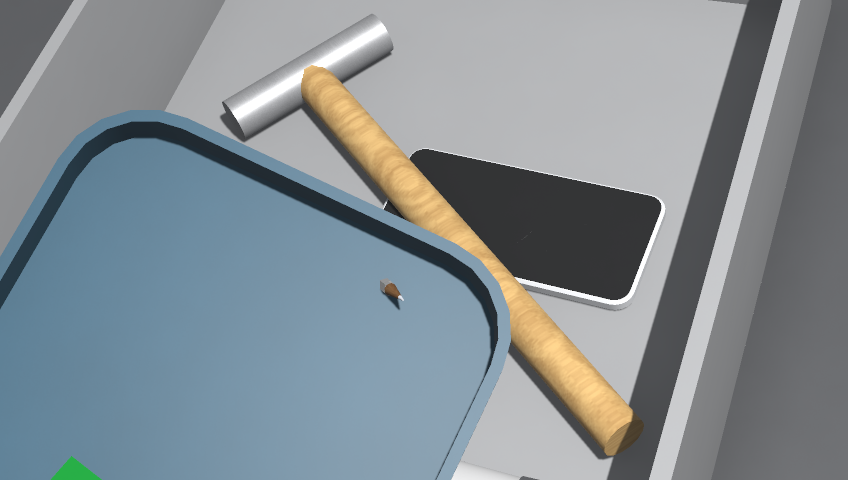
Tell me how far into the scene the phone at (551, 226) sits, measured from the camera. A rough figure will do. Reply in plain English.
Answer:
830 mm, roughly.
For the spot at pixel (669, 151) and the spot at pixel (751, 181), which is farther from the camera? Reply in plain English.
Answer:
The spot at pixel (669, 151), I'd say.
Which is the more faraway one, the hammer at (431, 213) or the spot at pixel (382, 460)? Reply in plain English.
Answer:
The hammer at (431, 213) is more distant.
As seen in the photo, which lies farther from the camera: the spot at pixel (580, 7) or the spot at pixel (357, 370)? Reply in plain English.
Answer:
The spot at pixel (580, 7) is more distant.
